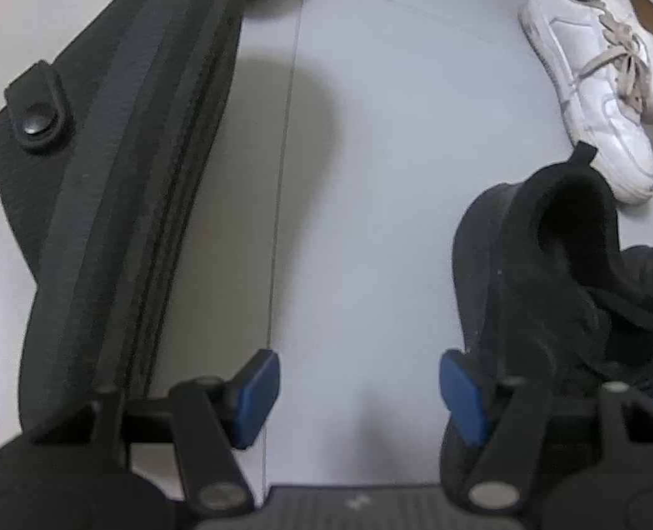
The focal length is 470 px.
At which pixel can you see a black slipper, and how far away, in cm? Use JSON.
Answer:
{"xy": [132, 160], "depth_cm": 16.6}

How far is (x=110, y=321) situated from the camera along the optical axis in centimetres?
15.8

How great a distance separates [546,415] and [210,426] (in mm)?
66

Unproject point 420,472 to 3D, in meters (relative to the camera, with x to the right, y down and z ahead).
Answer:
(0.057, 0.131, 0.267)

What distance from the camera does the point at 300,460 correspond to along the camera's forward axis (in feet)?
0.814

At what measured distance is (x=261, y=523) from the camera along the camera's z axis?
55 mm

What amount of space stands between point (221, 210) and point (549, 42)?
43.3cm

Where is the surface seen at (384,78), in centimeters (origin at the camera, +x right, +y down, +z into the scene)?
(4.8, -15.9, 37.3)

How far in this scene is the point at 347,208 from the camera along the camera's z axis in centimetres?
31.6

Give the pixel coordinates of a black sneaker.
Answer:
(538, 260)

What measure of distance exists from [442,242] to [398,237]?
0.036 meters

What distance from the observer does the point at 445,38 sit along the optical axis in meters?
0.422

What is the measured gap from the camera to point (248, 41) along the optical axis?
341mm

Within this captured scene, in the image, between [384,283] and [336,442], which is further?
[384,283]

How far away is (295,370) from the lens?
26.7 centimetres

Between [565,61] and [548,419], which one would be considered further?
[565,61]

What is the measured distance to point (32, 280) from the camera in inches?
9.20

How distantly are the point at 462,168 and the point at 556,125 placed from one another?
167 millimetres

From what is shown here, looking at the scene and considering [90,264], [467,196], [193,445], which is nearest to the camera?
[193,445]
